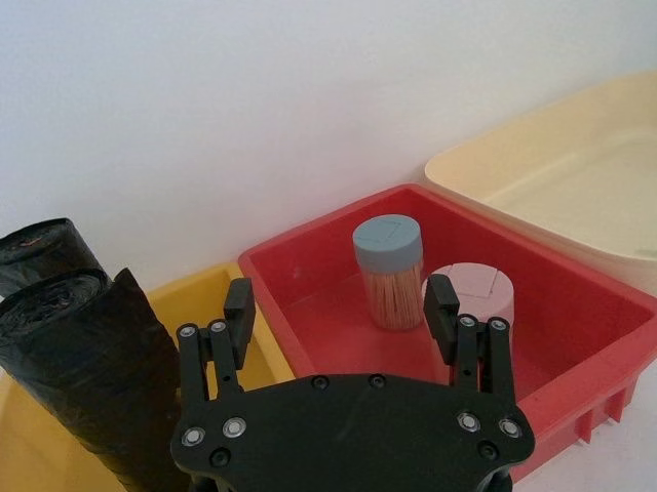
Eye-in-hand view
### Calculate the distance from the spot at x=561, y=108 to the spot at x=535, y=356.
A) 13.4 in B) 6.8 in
A

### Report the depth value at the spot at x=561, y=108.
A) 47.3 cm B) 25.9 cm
A

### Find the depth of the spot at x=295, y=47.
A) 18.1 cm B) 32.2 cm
B

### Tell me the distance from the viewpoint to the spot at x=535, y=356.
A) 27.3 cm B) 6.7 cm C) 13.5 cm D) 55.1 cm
A

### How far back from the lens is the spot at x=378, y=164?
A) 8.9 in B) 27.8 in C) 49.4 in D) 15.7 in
D

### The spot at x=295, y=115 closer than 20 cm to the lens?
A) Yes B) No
B

